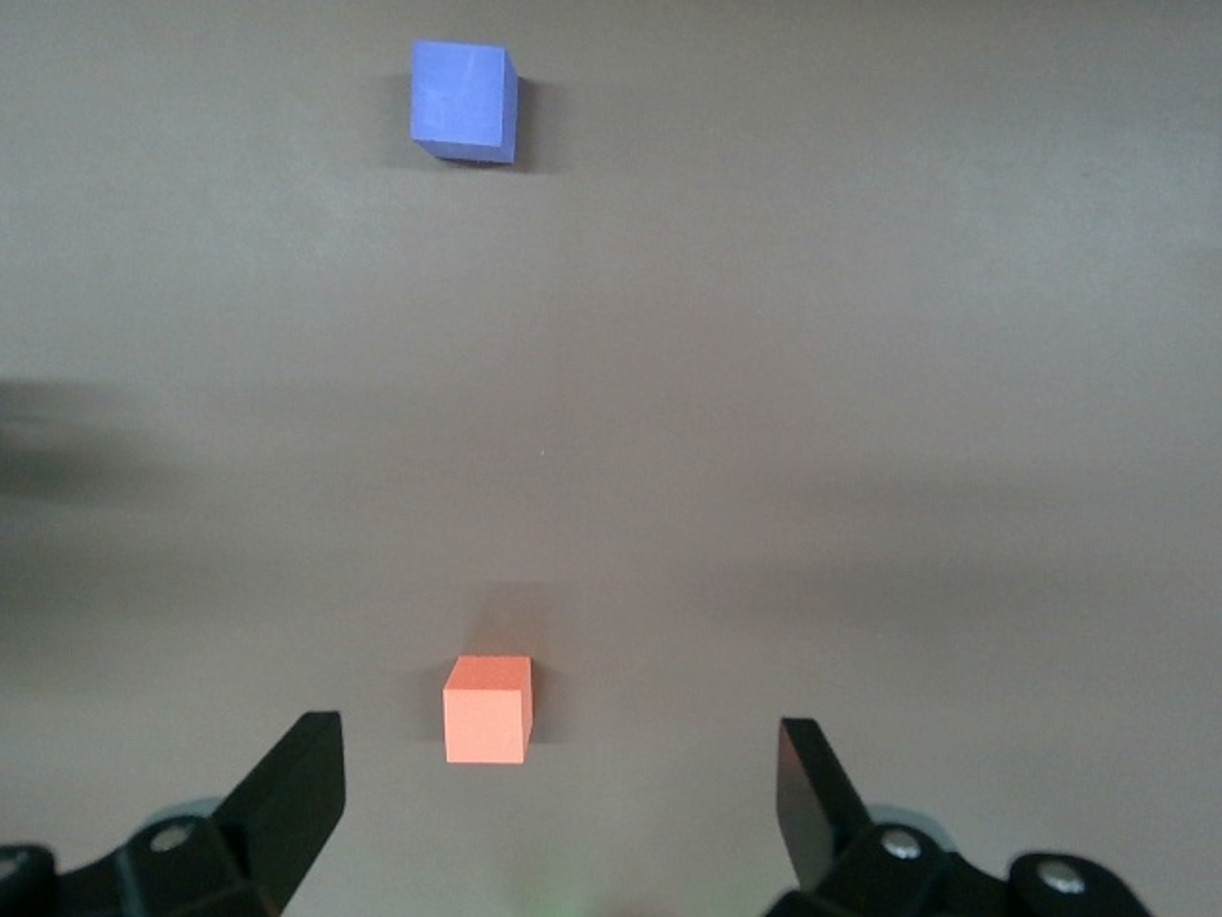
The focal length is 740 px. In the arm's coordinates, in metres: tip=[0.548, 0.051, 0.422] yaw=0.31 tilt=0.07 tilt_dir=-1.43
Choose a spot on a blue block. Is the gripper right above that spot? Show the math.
Blue block: at (464, 85)
Spot straight below the gripper: (602, 438)
Error right in the picture ≈ -0.083 m
Error up in the picture ≈ 0.242 m
Picture right, in the arm's axes = (cos(yaw), sin(yaw)) = (cos(0.31), sin(0.31)) = (0.952, 0.305)
Picture up, in the arm's axes = (-sin(yaw), cos(yaw)) = (-0.305, 0.952)
Move = error right × picture right + error up × picture up = -0.083 × (0.952, 0.305) + 0.242 × (-0.305, 0.952) = (-0.153, 0.205) m
Goal = tip + move = (0.548, 0.051) + (-0.153, 0.205) = (0.395, 0.256) m
Length of the move = √((-0.153)² + 0.205²) = 0.256 m
Lined up (within 0.02 m)? 0.256 ≥ 0.02, so no
